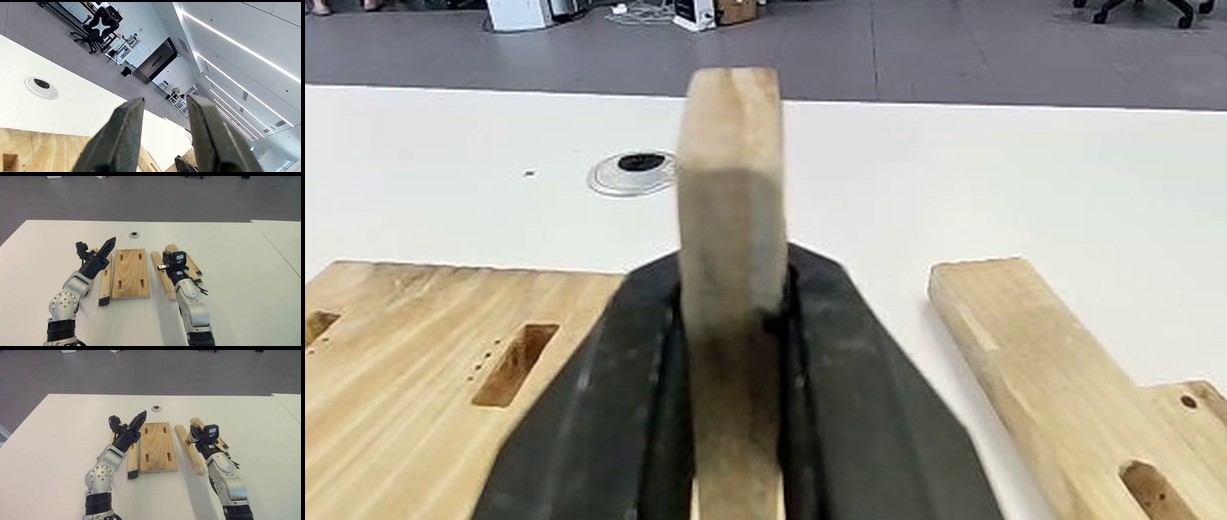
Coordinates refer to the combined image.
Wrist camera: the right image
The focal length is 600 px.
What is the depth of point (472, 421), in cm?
16.2
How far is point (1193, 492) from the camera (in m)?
0.146
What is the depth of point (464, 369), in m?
0.177
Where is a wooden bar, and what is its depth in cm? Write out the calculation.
Location: (730, 167)
Edge pixels: (687, 348), (776, 345)
Size in the image = √((776 - 687)² + (348 - 345)²) = 89 px
Actual size ≈ 1.1 cm
Distance = focal length · actual size / size in the image = 600 · 1.1 / 89 = 7.4 cm
